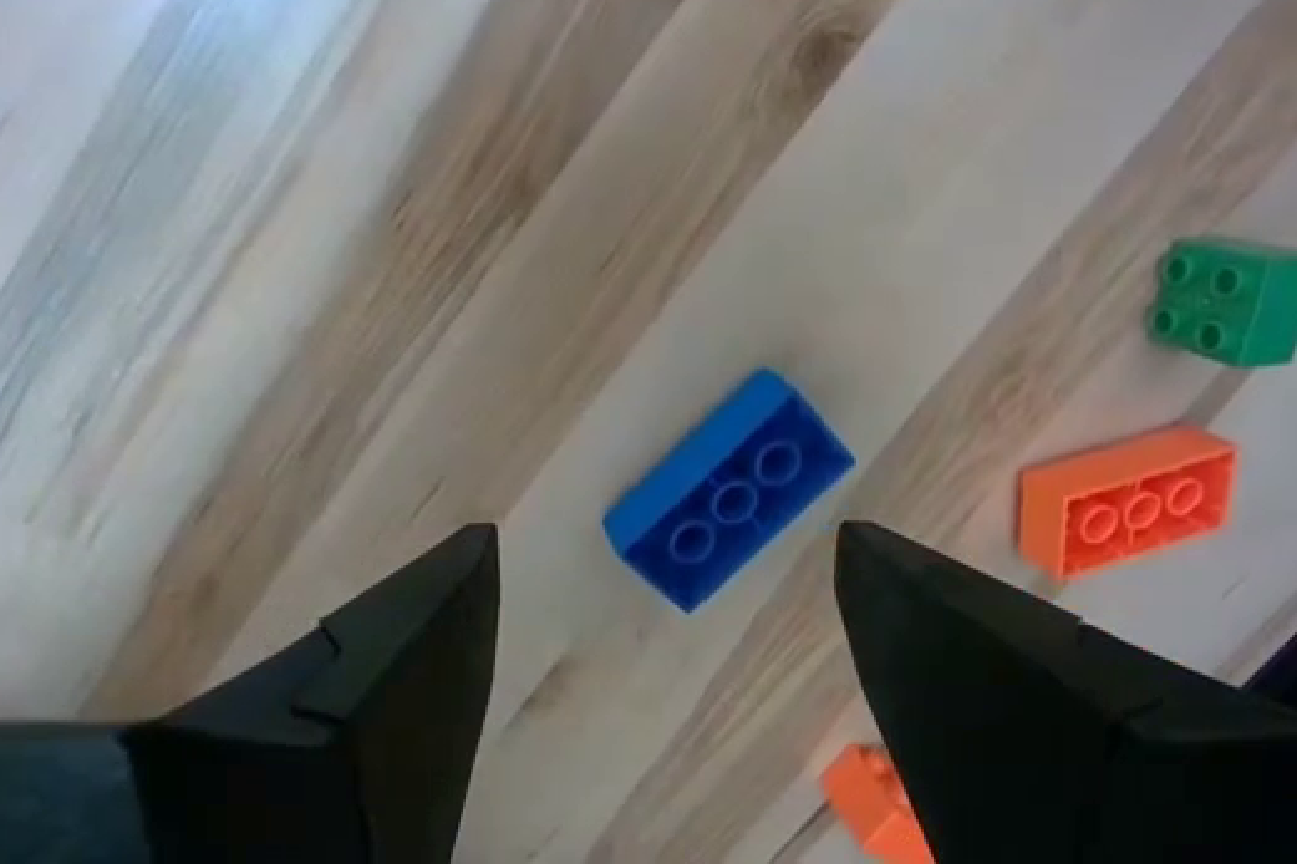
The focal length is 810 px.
(1) If the blue block at (748,469) and the long green studded brick at (1228,312) swapped places, which one would move leftward in the picture, the blue block at (748,469) or the long green studded brick at (1228,312)?
Solution: the long green studded brick
(2) A scan reads the image's pixels row by row starting from the bottom. Which does it reach first, the long green studded brick at (1228,312) or the orange block at (1136,494)?
Solution: the orange block
(3) Suppose the blue block at (748,469) got nudged directly away from the long green studded brick at (1228,312). Would it move to the right or left in the image?
Solution: left
